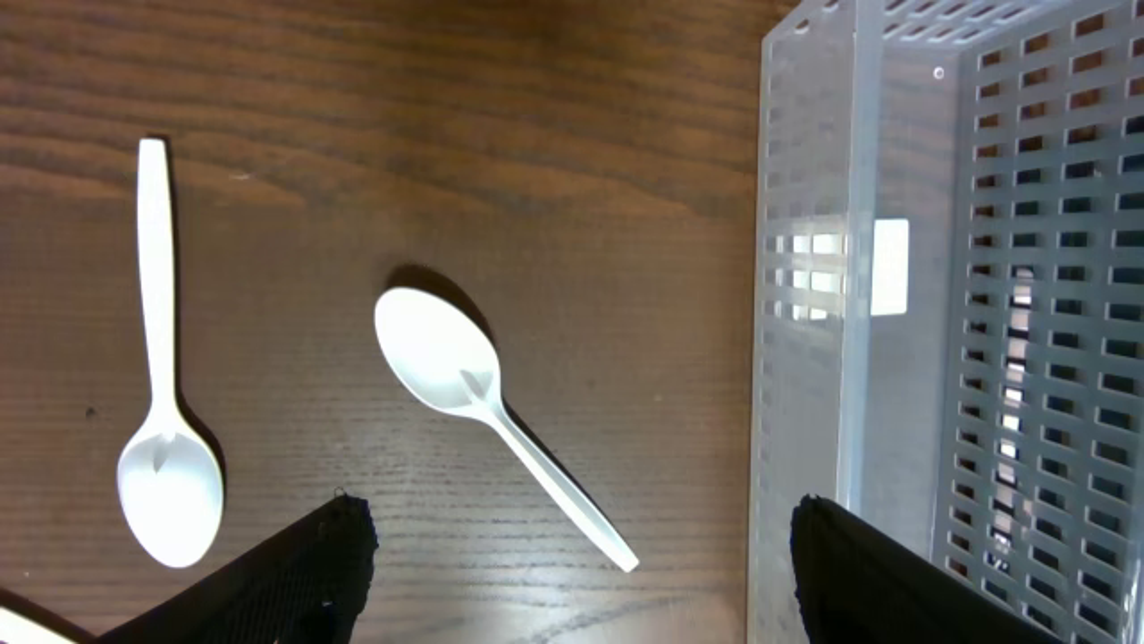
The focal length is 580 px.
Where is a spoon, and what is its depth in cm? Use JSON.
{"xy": [438, 349], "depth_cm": 23.8}
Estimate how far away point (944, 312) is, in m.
0.288
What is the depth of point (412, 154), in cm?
23.6
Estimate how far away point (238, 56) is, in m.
0.220
